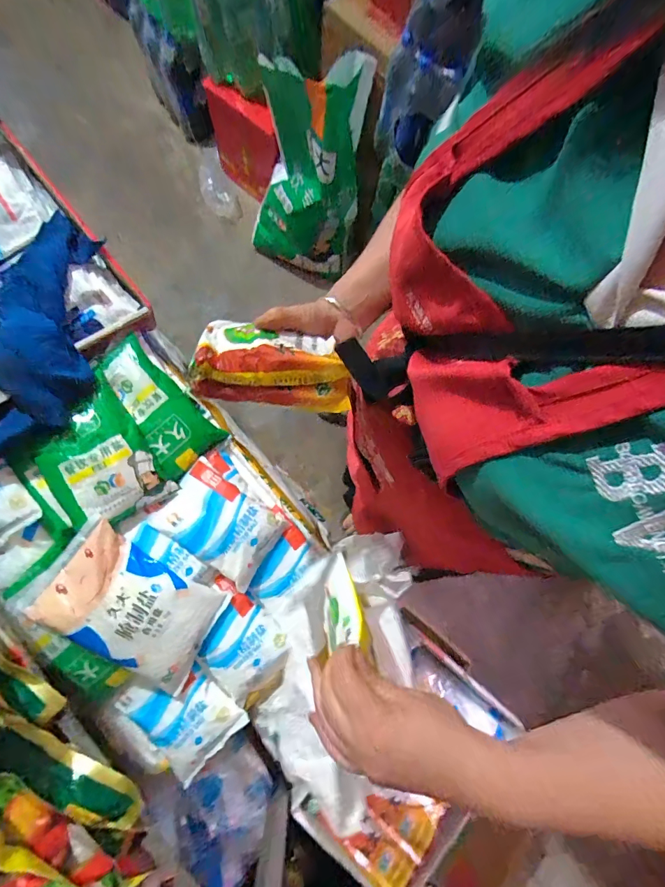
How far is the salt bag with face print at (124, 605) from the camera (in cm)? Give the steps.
Edges: (38, 578), (194, 662)
Actual size ~ 23.2 cm
Size in pixels = sqrt((194 - 38)**2 + (662 - 578)**2) = 177 px
Focal length ~ 400 px
Depth = focal length * actual size / size in pixels = 400 * 23.2 / 177 = 52.4 cm
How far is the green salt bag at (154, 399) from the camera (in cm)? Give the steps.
Edges: (106, 353), (196, 459)
Actual size ~ 20.3 cm
Size in pixels = sqrt((196 - 106)**2 + (459 - 353)**2) = 139 px
Depth = focal length * actual size / size in pixels = 400 * 20.3 / 139 = 58.4 cm
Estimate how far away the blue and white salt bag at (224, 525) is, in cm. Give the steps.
Edges: (150, 514), (247, 589)
Actual size ~ 17.6 cm
Size in pixels = sqrt((247 - 150)**2 + (589 - 514)**2) = 123 px
Depth = focal length * actual size / size in pixels = 400 * 17.6 / 123 = 57.2 cm
